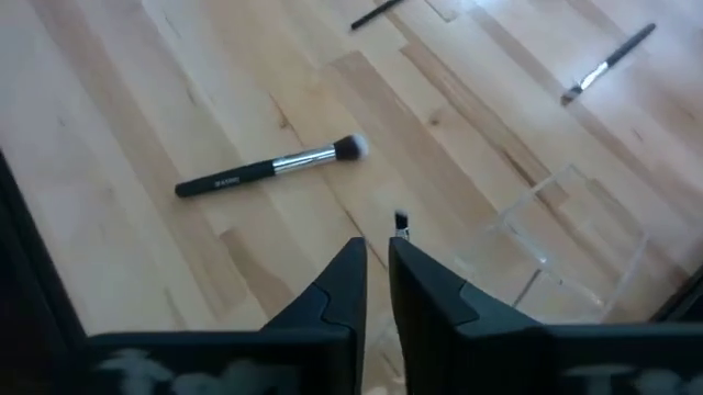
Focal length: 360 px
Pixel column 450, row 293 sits 7.0 cm from the camera.
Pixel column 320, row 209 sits 26.0 cm from the camera.
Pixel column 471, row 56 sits 31.8 cm from the camera.
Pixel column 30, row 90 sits 27.4 cm from the camera.
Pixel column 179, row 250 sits 24.2 cm from the camera.
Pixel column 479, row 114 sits 29.8 cm from the camera.
